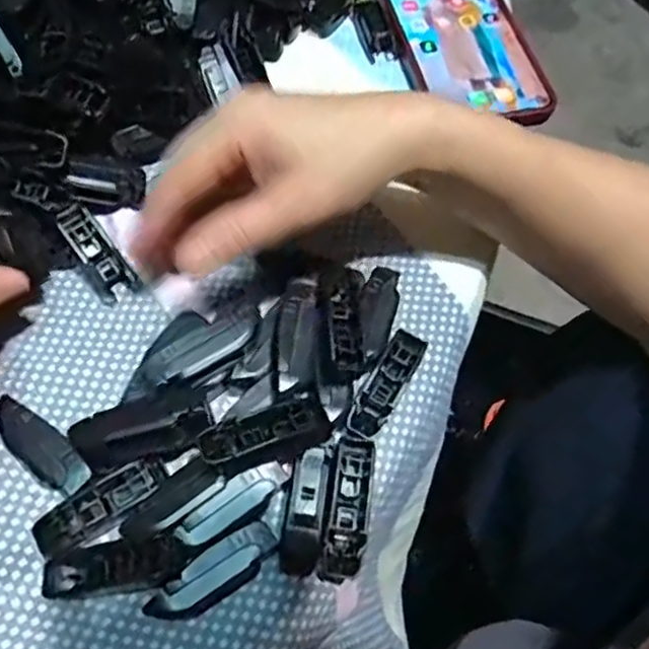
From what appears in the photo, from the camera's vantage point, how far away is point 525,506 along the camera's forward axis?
483 mm

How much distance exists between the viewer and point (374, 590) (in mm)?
443

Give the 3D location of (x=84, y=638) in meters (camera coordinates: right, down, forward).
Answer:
(-0.093, 0.121, 0.261)

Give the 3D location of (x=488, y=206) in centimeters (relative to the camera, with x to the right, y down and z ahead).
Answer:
(7.3, -5.3, 30.0)

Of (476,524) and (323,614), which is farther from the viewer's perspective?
(476,524)

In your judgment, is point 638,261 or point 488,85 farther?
point 488,85

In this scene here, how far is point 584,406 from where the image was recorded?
428 mm

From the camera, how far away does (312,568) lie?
27.9cm

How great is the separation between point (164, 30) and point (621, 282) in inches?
10.69

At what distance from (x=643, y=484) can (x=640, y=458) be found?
1.6cm

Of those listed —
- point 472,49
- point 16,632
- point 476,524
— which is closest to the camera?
point 16,632

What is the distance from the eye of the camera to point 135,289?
0.329 m

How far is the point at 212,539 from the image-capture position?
0.878ft

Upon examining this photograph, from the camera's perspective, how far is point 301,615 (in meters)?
0.275

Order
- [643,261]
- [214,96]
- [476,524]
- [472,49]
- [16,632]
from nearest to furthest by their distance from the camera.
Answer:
1. [16,632]
2. [643,261]
3. [214,96]
4. [472,49]
5. [476,524]

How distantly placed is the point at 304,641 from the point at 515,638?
0.197m

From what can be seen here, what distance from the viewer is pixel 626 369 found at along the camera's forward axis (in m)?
0.393

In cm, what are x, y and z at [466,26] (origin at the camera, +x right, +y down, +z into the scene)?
(8.9, -18.6, 41.6)

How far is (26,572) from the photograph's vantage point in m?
0.272

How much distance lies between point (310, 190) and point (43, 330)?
5.87 inches

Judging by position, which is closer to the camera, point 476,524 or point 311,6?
point 311,6

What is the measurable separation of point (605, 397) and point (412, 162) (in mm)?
221

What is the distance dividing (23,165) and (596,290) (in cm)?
28.4
